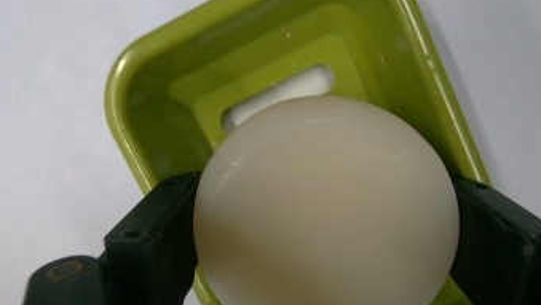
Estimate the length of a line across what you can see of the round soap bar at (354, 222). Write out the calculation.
True size ≈ 6.0 cm
Opposite edges: (195, 222), (457, 222)
Apparent size = 457 − 195 = 262 px
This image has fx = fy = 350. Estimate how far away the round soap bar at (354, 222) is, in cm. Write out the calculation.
Distance from the camera = focal length × true size / apparent size = 350 × 6.0 / 262 = 8.0 cm
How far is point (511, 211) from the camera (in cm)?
7.2
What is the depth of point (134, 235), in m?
0.067
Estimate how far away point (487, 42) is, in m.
0.121
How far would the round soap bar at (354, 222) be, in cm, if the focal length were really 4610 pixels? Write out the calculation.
Distance from the camera = focal length × true size / apparent size = 4610 × 6.0 / 262 = 105.6 cm
